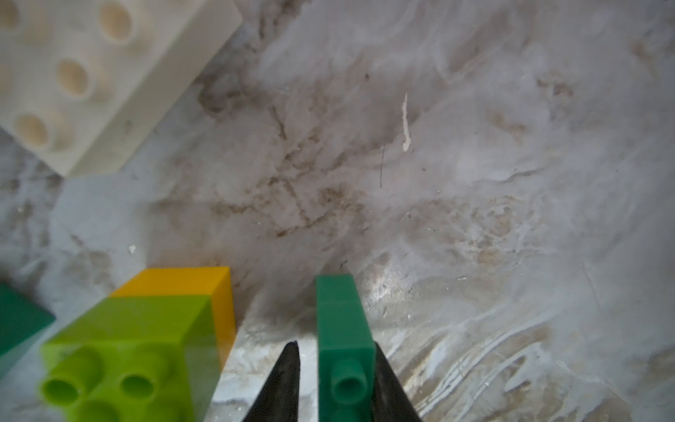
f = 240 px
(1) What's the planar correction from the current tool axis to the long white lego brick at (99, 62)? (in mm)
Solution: Left by 57 mm, up by 94 mm.
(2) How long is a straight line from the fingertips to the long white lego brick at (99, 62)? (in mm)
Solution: Approximately 110 mm.
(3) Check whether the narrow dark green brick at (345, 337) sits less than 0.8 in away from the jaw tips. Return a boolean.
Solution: False
